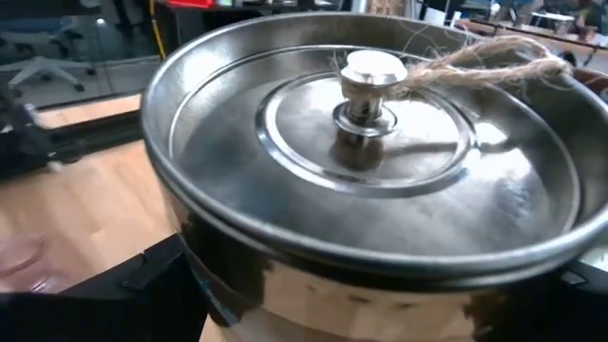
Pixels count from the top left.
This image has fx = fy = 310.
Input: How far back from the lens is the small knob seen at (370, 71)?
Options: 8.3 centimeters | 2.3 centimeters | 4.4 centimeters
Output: 8.3 centimeters
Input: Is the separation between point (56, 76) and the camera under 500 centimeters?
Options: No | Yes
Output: Yes
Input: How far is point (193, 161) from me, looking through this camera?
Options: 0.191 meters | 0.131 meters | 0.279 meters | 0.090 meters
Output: 0.090 meters
